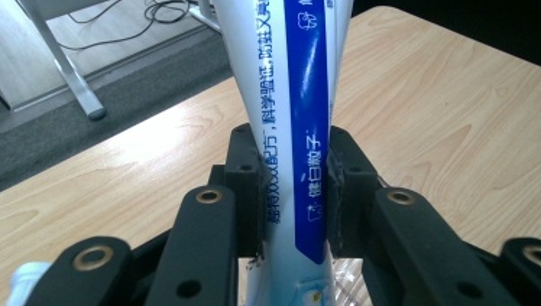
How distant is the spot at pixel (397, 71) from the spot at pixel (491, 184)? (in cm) 16.1 centimetres
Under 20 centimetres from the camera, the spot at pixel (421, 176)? no
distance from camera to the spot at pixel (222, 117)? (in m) 0.316 metres
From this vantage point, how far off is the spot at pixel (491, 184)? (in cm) 26.2 centimetres
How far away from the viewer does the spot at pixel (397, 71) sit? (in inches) 14.2 inches
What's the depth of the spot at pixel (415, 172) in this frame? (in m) 0.270 metres
